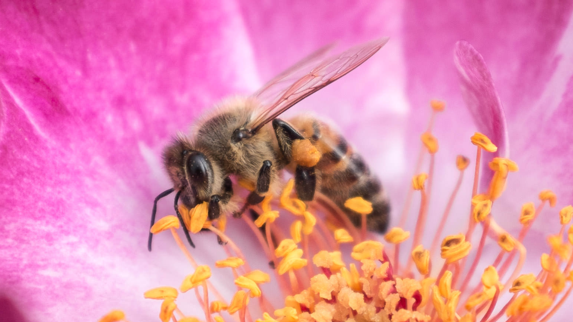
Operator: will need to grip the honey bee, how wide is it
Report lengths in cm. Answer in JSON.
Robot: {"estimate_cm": 0.6}
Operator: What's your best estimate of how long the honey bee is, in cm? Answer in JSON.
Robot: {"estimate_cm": 1.5}
